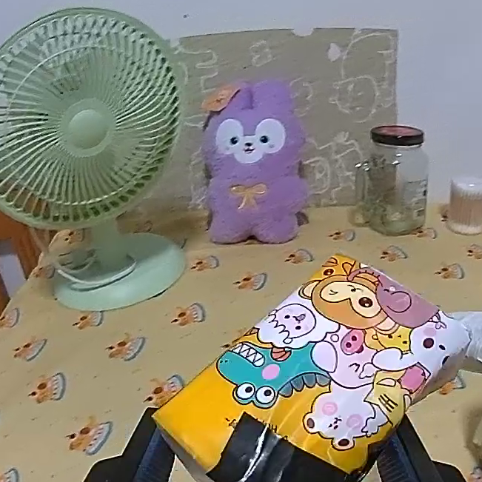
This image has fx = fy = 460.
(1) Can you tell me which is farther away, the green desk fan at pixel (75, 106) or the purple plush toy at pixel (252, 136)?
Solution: It would be the purple plush toy.
